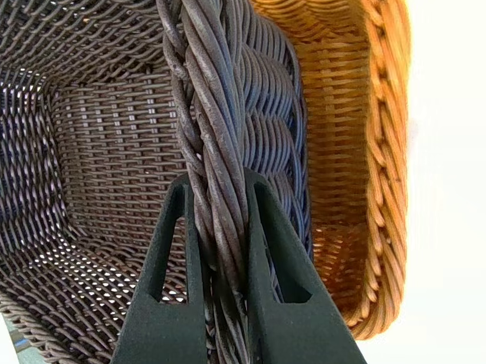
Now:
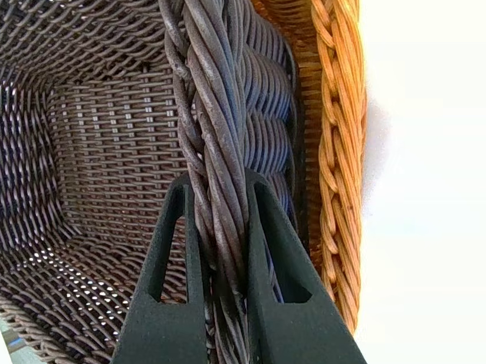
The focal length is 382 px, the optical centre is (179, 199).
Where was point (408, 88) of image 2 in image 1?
[429, 93]
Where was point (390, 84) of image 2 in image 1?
[412, 90]
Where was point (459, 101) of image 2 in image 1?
[479, 106]
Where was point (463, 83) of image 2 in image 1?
[483, 89]
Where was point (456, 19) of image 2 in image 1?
[477, 29]
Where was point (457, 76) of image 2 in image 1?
[478, 83]
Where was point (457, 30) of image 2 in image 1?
[478, 40]
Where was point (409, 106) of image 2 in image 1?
[429, 111]
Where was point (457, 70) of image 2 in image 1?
[478, 78]
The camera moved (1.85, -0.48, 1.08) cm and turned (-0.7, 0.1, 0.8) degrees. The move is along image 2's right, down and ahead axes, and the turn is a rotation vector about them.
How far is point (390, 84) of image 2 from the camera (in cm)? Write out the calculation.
Same point in image 1: (412, 90)
Lens distortion: small
Corrected for the turn = (412, 90) rotated by (0.7, -0.1, -0.8) degrees = (410, 82)
Disparity in x = 410 - 390 = 20 px
Pixels from centre = 410 - 179 = 231 px
Depth = (focal length · move right - pixels from centre · move ahead) / disparity = (382 · 1.85 - 231 · 1.08) / 20 = (706.7 - 249.48) / 20 = 457.22 / 20 = 22.9 cm
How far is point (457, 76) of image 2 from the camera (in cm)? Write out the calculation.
Same point in image 1: (478, 83)
Lens distortion: small
Corrected for the turn = (478, 83) rotated by (0.7, -0.1, -0.8) degrees = (476, 74)
Disparity in x = 476 - 457 = 19 px
Pixels from centre = 476 - 179 = 297 px
Depth = (focal length · move right - pixels from centre · move ahead) / disparity = (382 · 1.85 - 297 · 1.08) / 19 = (706.7 - 320.76) / 19 = 385.94 / 19 = 20.3 cm
